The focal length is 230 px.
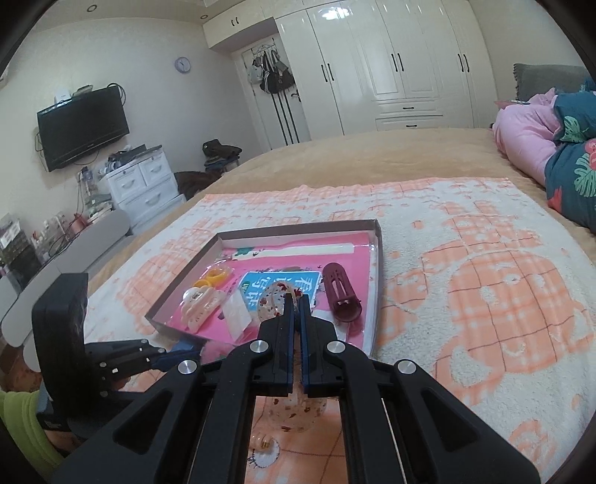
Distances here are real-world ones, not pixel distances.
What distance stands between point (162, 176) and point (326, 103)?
6.255ft

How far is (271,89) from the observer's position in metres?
2.68

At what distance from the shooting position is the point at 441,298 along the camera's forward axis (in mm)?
215

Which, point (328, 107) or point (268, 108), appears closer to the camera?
point (328, 107)

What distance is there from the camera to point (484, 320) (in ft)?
0.55

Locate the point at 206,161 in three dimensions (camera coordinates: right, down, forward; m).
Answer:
(-1.016, -0.951, 2.334)

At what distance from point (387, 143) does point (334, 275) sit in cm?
96.5

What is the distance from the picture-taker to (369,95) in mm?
2021

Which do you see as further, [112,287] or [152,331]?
[112,287]

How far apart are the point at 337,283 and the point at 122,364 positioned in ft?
0.84

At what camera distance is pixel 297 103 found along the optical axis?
2749 mm

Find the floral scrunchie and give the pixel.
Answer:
(270,303)

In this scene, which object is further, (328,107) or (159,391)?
(328,107)

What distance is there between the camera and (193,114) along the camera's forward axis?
2087 millimetres

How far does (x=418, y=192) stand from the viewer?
1.470ft

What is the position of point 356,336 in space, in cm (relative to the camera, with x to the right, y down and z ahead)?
(6.2, 9.4, 21.6)

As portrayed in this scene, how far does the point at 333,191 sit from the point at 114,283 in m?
0.61

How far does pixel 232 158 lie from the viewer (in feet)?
7.58
